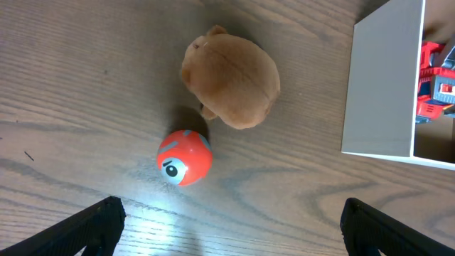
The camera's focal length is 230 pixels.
During a left-to-right gripper sweep in the camera's view, is the eye at (174, 168) reached before or after the gripper's present spot? Answer: before
Were the orange ball at (185, 157) dragged directly away from the gripper, would it drift right or left in this view? Answer: left
After mirroring the image top-to-bottom, on which side of the gripper, left or right, would the eye at (174, 168) sit? Answer: left
